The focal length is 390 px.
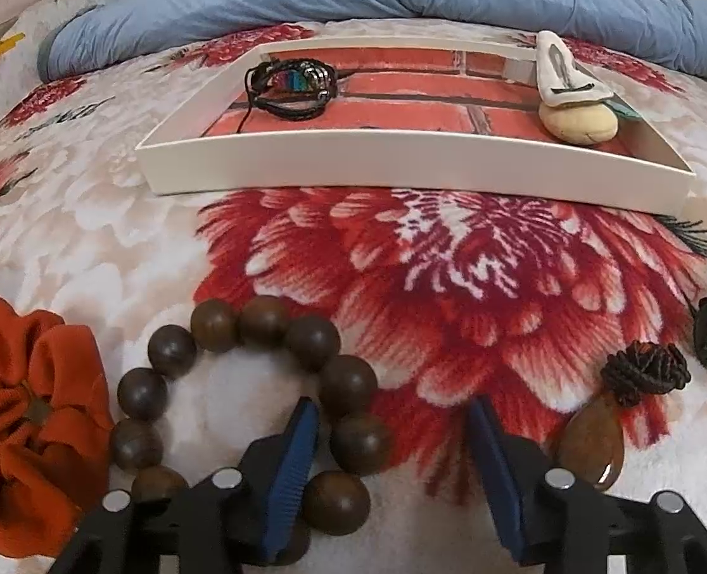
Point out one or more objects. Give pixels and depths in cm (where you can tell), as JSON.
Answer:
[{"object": "cream hair clip", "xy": [574, 78], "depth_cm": 23.2}, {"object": "white tray", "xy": [391, 167], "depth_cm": 18.8}, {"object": "dark braided bracelet", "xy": [292, 81]}, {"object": "dark cord", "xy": [646, 372]}]

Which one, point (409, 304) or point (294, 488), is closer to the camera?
point (294, 488)

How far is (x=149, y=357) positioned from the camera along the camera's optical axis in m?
0.127

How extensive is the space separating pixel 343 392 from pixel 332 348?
0.017 meters

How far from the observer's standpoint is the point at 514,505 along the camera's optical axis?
0.063 metres

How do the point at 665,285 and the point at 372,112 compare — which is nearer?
the point at 665,285

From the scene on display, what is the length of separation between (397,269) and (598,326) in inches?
3.44

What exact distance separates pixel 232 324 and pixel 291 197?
8.6cm

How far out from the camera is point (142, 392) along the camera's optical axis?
0.379 feet

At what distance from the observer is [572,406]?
0.113 meters

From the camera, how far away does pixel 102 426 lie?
10.8 cm

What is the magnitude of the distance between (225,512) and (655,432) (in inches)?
5.40

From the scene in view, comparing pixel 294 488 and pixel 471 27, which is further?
pixel 471 27

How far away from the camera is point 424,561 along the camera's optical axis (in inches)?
3.38

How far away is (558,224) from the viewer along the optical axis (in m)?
0.176

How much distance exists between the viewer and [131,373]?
0.393 feet

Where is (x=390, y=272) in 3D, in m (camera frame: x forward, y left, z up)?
(0.159, -0.015, 0.006)

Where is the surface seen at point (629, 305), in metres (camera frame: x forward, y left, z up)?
(0.141, -0.121, -0.007)
